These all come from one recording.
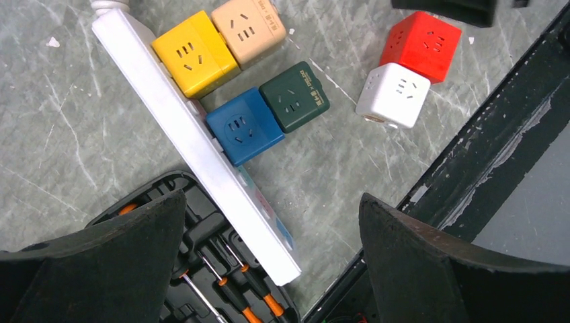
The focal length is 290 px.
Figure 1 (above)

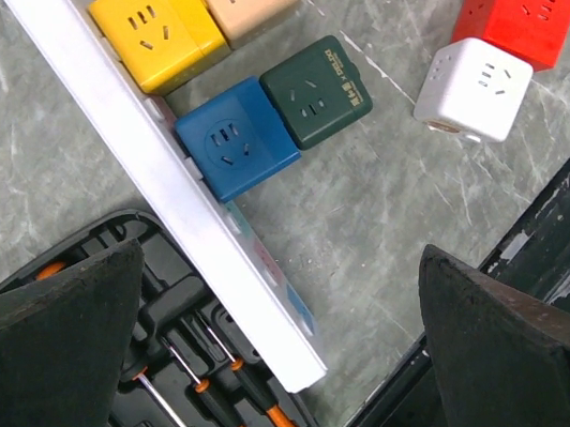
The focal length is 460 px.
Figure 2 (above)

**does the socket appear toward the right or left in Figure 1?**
right

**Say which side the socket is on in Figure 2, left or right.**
right

